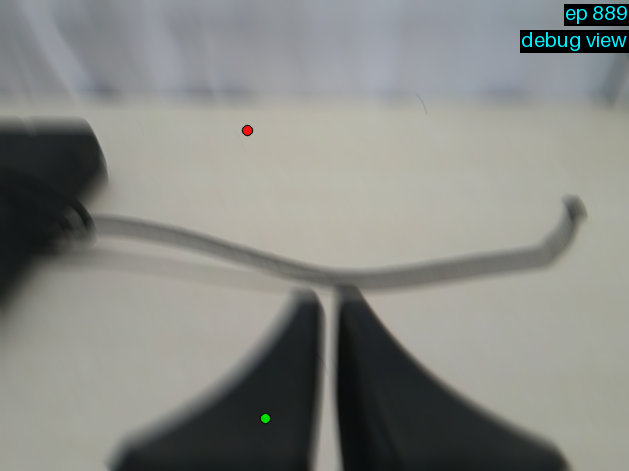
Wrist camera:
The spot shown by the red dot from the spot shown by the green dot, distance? 0.605 metres.
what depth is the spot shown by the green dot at 0.063 metres.
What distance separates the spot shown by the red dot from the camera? 0.645 metres.
